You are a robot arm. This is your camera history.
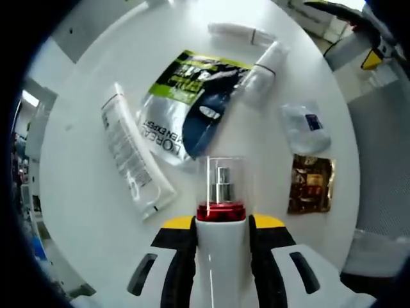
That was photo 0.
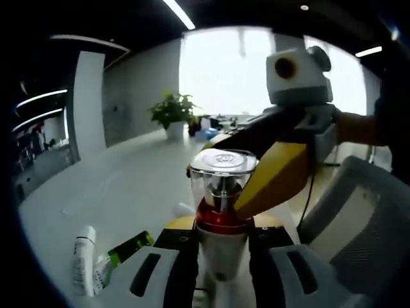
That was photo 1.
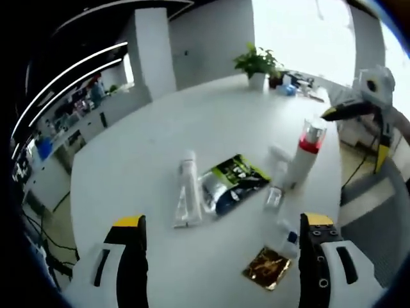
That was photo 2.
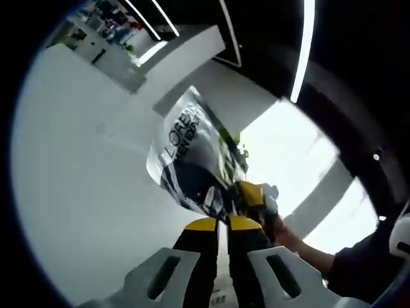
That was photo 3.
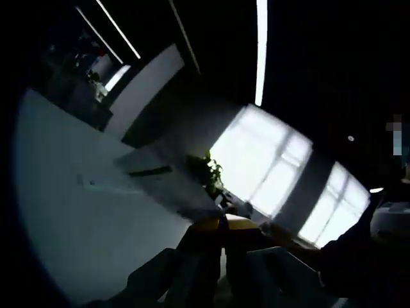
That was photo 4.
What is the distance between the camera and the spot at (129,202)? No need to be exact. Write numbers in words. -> thirty-eight centimetres
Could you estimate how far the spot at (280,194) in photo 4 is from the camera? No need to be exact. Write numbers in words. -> two hundred nineteen centimetres
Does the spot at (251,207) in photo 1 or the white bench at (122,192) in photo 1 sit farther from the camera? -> the white bench at (122,192) in photo 1
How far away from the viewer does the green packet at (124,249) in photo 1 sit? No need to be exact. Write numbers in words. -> fifteen centimetres
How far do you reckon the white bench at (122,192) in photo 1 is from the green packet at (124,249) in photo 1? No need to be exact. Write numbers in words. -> twenty centimetres
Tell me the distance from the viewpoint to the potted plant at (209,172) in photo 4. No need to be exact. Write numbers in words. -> one hundred seven centimetres
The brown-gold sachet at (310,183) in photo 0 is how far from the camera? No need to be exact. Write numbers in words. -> twelve centimetres
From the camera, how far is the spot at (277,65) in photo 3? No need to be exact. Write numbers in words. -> two hundred eight centimetres
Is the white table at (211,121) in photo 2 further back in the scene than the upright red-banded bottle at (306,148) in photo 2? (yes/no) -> yes
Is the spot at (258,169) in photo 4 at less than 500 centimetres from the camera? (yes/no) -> yes
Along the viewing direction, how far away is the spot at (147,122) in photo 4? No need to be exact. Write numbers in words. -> two hundred seventy-two centimetres
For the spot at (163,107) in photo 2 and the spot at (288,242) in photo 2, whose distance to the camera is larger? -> the spot at (163,107) in photo 2
